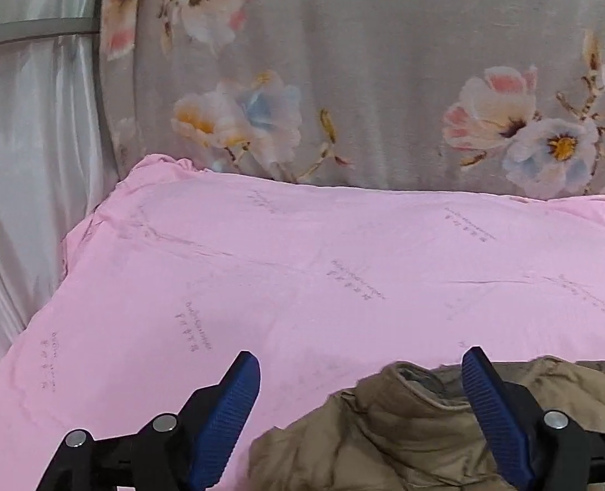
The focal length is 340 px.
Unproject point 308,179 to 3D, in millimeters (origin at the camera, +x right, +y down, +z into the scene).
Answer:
(11, -135, 689)

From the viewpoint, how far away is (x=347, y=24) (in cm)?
47.6

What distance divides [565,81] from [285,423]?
26.93 inches

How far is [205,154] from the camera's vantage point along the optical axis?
2.293 ft

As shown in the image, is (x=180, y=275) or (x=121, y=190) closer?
(x=180, y=275)

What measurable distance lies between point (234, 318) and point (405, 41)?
1.616ft

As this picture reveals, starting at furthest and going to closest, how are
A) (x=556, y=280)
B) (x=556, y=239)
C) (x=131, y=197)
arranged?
(x=131, y=197) > (x=556, y=239) > (x=556, y=280)

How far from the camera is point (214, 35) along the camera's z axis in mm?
526

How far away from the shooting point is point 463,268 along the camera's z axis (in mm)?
453

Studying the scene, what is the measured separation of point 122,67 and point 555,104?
32.22 inches

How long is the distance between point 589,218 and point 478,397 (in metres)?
0.701

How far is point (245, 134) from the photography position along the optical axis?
64.9cm

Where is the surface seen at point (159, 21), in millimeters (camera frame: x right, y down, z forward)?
(-295, -430, 520)

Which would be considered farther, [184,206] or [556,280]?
[184,206]

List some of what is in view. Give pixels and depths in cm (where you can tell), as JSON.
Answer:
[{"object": "brown quilted puffer jacket", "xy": [415, 489]}, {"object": "grey floral curtain", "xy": [415, 41], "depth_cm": 46.8}, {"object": "pink sheet", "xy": [304, 279], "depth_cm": 47.0}]

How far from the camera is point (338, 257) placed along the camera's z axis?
0.506 metres

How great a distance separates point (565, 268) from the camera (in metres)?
0.419

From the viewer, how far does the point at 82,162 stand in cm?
52.2
